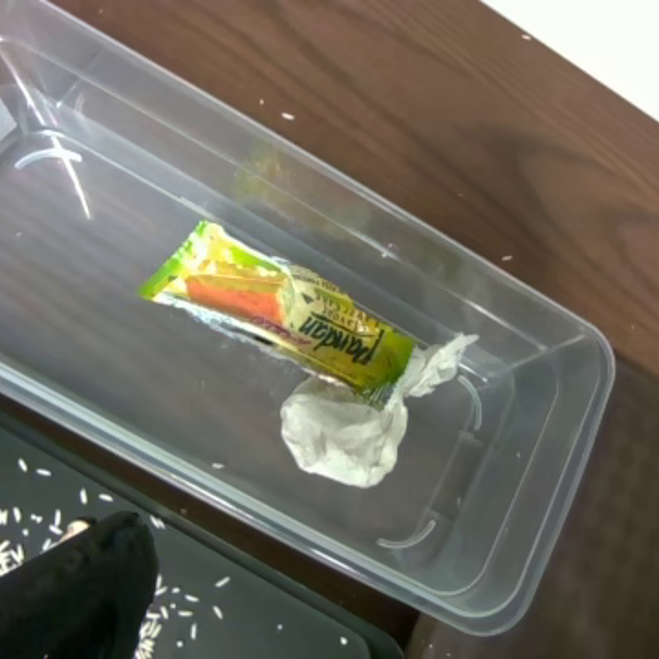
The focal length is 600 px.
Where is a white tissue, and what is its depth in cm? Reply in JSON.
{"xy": [341, 432], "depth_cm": 28.4}
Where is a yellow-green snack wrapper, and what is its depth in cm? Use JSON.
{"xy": [248, 291], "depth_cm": 30.1}
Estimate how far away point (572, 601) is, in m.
0.326
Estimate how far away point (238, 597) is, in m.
0.283
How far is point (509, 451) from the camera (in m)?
0.304
